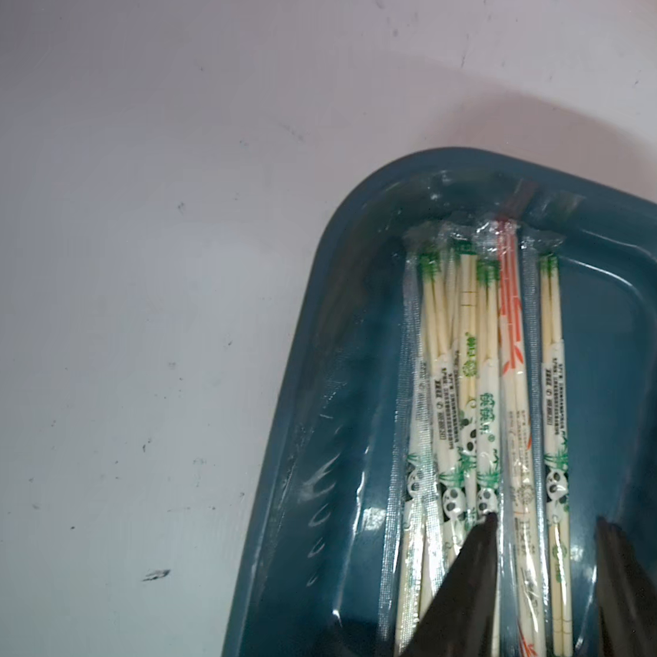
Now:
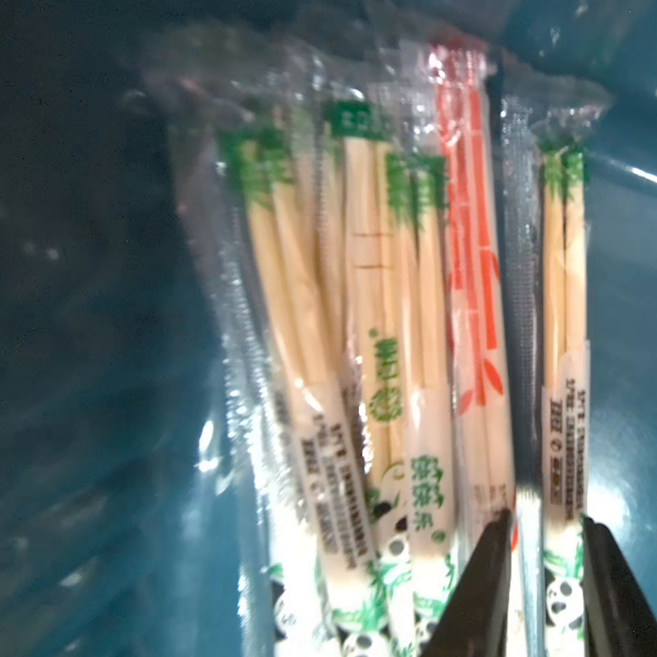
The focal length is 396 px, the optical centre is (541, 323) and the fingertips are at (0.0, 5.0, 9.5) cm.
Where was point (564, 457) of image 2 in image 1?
[553, 399]
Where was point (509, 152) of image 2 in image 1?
[525, 257]
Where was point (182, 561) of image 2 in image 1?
[365, 470]
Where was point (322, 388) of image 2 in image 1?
[445, 356]
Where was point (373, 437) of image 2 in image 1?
[463, 385]
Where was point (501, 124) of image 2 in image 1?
[522, 246]
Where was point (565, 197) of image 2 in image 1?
[549, 275]
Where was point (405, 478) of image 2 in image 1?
[477, 406]
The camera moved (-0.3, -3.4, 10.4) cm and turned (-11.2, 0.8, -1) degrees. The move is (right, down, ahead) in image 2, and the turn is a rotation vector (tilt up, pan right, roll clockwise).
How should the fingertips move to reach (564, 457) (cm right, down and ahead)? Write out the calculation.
In image 1: (553, 399)
Lens distortion: small
With the camera's turn undone = (553, 399) rotated by (11.2, -0.8, 1) degrees = (547, 321)
Parallax in y = 321 - 457 = -136 px
Pixels from centre = 321 - 323 = -2 px
Depth = (focal length * move down - pixels from centre * move ahead) / parallax = (396 * (-3.4) - (-2) * 10.4) / (-136) = (-1346.4 - (-20.8)) / (-136) = -1325.6 / (-136) = 9.7 cm
Right of the camera ≈ 0.6 cm
Down from the camera ≈ 3.1 cm
From the fingertips = (right, down, depth) - fingertips = (0.6, 3.1, 9.7) - (0.0, 5.0, 9.5) = (0.6, -1.9, 0.2) cm
Is that point where the fingertips would close? maybe
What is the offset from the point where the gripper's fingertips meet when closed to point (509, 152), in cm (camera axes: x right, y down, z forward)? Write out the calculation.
In image 1: (525, 257)
Lens distortion: small, but non-square pixels can throw off triangulation
Depth ≈ 8.4 cm
Right of the camera ≈ -0.7 cm
Down from the camera ≈ -3.4 cm
From the fingertips = (right, down, depth) - fingertips = (-0.7, -3.4, 8.4) - (0.0, 5.0, 9.5) = (-0.7, -8.4, -1.1) cm
Is that point where the fingertips would close? no
